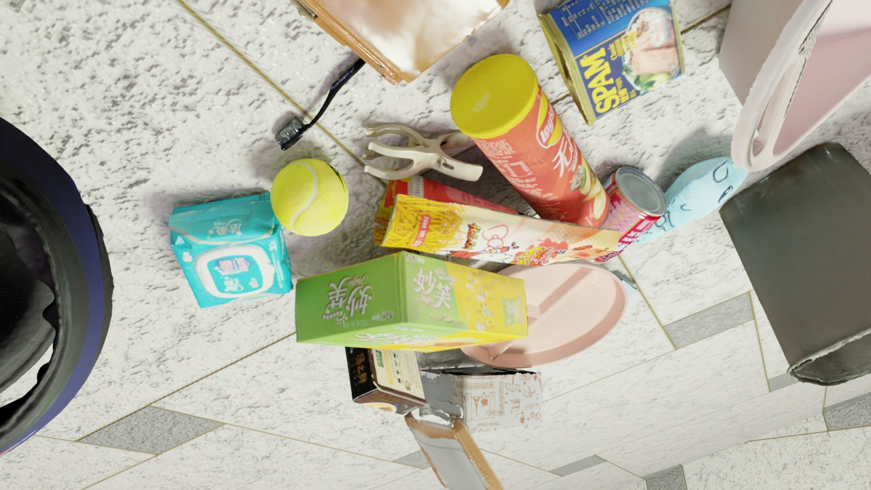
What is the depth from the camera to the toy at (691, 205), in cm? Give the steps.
Opposite edges: (637, 243), (729, 157)
Actual span across the line of sight ≈ 13.9 cm
Apparent span = √((729 - 637)² + (243 - 157)²) = 126 px
Focal length ≈ 620 px
Depth = focal length × actual span / apparent span = 620 × 13.9 / 126 = 68.4 cm
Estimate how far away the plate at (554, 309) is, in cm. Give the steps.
Opposite edges: (461, 349), (625, 290)
Actual span across the line of sight ≈ 23.0 cm
Apparent span = √((625 - 461)² + (349 - 290)²) = 174 px
Depth = focal length × actual span / apparent span = 620 × 23.0 / 174 = 82.0 cm
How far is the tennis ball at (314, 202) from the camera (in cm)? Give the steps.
Opposite edges: (270, 197), (348, 197)
Actual span across the line of sight ≈ 6.7 cm
Apparent span = 348 - 270 = 78 px
Depth = focal length × actual span / apparent span = 620 × 6.7 / 78 = 53.3 cm
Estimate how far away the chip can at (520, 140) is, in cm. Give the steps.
Opposite edges: (491, 55), (595, 227)
Actual span across the line of sight ≈ 17.9 cm
Apparent span = √((595 - 491)² + (227 - 55)²) = 201 px
Depth = focal length × actual span / apparent span = 620 × 17.9 / 201 = 55.2 cm
